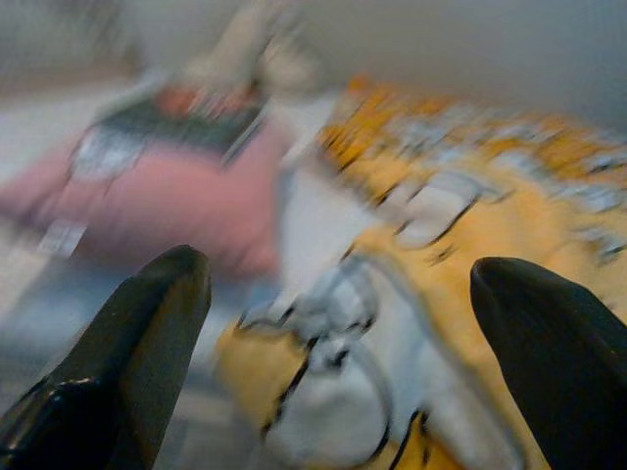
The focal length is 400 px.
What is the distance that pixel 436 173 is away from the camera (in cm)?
52.6

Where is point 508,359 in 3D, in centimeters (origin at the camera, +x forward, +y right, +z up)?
(8.9, 4.4, -2.8)

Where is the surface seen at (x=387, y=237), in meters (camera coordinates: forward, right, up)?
(0.448, 0.086, -0.005)

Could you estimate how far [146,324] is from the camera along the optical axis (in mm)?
66

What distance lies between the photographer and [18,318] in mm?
404

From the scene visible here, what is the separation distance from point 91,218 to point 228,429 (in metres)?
0.234

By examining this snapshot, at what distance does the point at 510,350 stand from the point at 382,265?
31.3 cm

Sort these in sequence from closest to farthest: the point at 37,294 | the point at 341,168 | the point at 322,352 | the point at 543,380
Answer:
the point at 543,380 → the point at 322,352 → the point at 37,294 → the point at 341,168

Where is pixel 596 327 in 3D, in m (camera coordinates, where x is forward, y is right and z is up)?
(0.066, 0.047, -0.015)

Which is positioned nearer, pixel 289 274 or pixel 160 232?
pixel 160 232

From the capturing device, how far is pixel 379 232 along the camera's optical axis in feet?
1.486

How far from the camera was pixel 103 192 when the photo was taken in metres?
0.368

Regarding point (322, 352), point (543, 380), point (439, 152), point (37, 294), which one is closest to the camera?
point (543, 380)

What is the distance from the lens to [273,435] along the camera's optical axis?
0.339 m

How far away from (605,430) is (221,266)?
0.335 meters

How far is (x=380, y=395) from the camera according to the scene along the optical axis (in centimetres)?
33.0

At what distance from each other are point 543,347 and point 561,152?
0.961 meters

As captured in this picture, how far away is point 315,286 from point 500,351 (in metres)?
0.293

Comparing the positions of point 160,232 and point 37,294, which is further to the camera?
point 37,294

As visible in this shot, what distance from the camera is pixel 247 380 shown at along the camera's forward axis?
1.136ft

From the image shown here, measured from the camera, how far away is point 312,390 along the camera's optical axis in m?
0.333

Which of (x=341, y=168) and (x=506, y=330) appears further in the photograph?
(x=341, y=168)
